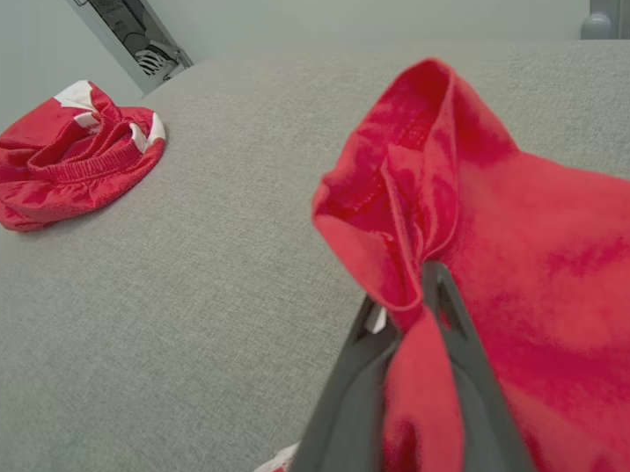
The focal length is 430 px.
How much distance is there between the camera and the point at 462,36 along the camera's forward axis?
0.681 metres

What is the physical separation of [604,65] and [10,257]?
1.775 feet

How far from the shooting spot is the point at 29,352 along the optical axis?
1.161 feet

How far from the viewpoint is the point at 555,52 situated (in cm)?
31.3

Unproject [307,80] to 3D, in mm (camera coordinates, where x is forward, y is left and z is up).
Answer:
(435, 6, 152)

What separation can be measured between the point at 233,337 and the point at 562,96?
257mm

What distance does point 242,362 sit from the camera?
0.243m

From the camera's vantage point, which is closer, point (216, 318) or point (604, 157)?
point (604, 157)

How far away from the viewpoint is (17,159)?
45.6cm

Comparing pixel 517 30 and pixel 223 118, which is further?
pixel 517 30

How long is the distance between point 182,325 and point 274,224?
0.275ft

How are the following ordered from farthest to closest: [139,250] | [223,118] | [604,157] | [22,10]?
[22,10], [223,118], [139,250], [604,157]

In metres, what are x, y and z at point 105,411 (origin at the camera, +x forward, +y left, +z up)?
(0.277, 0.121, -0.103)

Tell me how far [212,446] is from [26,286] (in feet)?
0.902

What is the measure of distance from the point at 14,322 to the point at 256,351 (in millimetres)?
253

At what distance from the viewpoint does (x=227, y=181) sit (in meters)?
0.363

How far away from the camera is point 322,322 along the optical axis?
23.2 centimetres

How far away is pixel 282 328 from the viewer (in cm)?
24.3

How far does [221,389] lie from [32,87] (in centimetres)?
82.2

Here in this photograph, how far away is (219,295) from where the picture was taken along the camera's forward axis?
28.3cm

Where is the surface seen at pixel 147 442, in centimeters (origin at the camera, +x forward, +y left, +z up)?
(24.8, 8.8, -11.0)

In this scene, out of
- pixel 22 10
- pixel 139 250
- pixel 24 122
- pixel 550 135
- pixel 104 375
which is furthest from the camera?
pixel 22 10
